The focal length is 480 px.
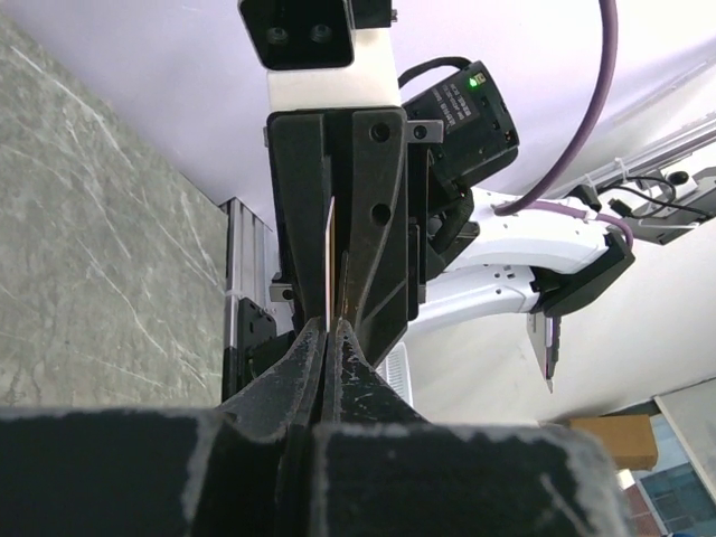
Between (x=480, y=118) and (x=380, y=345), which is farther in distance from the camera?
(x=480, y=118)

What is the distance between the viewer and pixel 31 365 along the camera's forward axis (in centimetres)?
33.4

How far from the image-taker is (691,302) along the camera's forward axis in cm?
167.2

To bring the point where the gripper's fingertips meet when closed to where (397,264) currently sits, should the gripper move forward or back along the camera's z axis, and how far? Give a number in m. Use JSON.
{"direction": "forward", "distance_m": 0.067}

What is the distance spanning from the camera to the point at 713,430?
2255 mm

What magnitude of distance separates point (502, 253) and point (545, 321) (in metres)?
0.337

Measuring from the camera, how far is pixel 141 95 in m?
0.590

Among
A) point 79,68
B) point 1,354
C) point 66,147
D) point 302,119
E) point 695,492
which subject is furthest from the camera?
point 695,492

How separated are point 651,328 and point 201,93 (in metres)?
1.785

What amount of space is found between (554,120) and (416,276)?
2.039 feet

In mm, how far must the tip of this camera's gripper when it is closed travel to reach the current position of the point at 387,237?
72

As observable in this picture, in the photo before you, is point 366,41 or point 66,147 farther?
point 66,147

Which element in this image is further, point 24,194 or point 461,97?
point 24,194

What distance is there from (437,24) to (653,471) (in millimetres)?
2481

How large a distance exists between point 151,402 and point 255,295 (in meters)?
0.259

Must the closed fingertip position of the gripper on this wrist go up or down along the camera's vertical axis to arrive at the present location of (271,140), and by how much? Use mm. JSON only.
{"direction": "up", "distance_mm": 71}

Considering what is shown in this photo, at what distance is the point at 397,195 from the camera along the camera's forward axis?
206mm

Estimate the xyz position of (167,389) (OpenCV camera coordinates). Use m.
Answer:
(-0.175, 0.111, 0.439)

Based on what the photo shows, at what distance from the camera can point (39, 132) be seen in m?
0.437

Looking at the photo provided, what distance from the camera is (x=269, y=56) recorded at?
20.0 centimetres

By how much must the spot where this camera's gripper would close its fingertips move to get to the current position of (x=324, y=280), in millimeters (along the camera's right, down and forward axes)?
(-4, -14, 36)

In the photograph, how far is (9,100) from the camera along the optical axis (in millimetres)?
423

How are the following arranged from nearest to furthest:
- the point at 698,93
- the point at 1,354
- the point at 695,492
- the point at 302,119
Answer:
the point at 302,119
the point at 1,354
the point at 698,93
the point at 695,492

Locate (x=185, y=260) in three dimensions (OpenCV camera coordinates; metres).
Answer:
(-0.200, -0.010, 0.555)

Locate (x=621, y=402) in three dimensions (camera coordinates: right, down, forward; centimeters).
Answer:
(129.0, 65.5, 236.3)

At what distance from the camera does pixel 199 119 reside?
0.626 m

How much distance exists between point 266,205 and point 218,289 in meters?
0.212
